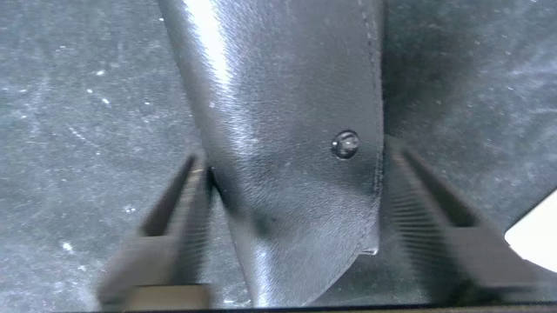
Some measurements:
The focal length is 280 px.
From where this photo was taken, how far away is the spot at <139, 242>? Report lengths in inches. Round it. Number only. 4
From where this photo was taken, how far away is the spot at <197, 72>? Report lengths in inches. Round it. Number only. 4
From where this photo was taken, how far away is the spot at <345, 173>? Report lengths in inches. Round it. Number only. 5
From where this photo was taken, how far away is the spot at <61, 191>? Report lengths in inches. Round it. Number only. 5
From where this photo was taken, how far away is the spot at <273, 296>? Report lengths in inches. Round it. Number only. 6
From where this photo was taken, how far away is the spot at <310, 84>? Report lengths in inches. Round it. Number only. 4
